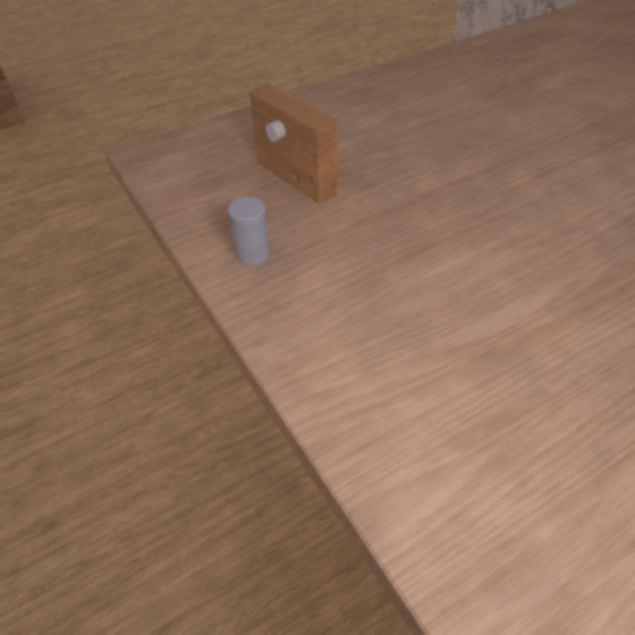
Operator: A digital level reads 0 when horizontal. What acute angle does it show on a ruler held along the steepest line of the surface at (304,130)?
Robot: 89°
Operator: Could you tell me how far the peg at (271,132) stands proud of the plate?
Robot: 0.011 metres
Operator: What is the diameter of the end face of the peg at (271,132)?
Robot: 0.017 metres
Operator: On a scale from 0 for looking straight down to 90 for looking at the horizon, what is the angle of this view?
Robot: 41°
